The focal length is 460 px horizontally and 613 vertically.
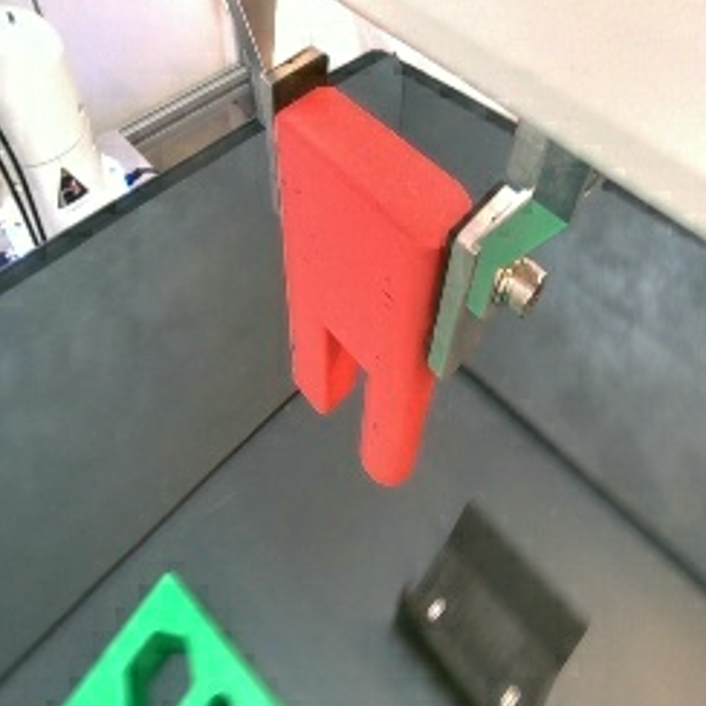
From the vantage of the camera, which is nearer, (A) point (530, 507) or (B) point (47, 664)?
(B) point (47, 664)

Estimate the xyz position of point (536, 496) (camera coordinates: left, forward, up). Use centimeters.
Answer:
(-18.9, 47.1, -11.1)

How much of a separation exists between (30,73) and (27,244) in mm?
154

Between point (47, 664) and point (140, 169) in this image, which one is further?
point (140, 169)

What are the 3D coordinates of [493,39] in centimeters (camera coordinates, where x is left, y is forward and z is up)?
(-2.2, 7.2, 3.7)

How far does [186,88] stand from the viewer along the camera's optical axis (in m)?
0.95

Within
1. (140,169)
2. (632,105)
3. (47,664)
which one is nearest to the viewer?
(632,105)

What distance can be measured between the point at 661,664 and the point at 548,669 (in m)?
0.10

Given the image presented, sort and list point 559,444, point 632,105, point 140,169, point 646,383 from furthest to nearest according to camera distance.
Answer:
point 140,169, point 559,444, point 646,383, point 632,105

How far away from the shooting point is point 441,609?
0.40 m

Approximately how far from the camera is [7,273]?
392mm

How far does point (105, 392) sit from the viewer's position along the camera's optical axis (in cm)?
41.3

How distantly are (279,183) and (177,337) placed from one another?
337mm

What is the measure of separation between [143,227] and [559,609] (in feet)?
1.50

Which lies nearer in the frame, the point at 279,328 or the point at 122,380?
the point at 122,380

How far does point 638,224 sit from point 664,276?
4.6 centimetres

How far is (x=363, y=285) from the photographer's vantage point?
0.14 metres

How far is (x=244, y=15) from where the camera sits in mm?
123

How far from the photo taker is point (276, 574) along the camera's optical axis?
425 mm

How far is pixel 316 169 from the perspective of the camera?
0.434ft

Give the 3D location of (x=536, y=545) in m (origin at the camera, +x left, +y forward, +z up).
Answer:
(-0.179, 0.445, -0.141)

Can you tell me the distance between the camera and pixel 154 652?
364 mm

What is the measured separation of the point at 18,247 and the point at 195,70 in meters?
0.56
